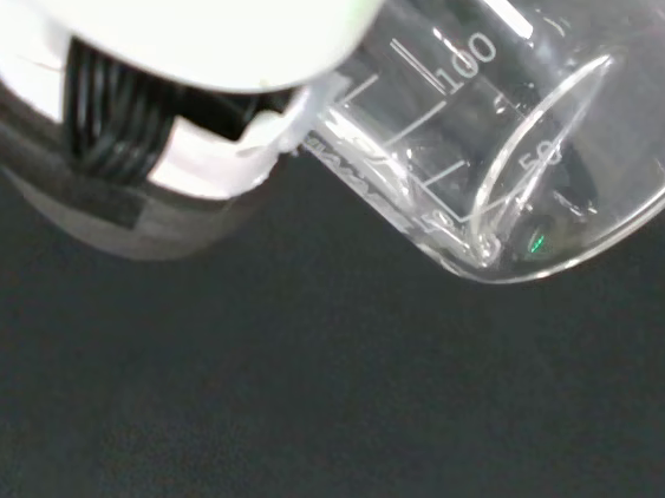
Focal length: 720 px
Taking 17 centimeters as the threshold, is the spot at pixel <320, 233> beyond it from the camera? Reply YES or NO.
YES
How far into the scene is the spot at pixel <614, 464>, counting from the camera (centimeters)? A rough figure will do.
roughly 28 centimeters
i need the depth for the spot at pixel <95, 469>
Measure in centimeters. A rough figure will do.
roughly 23 centimeters
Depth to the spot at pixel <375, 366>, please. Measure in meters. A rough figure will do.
roughly 0.26 meters
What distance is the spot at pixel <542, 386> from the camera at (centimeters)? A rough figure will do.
roughly 27 centimeters
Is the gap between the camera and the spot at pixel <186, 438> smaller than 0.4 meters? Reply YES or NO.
YES
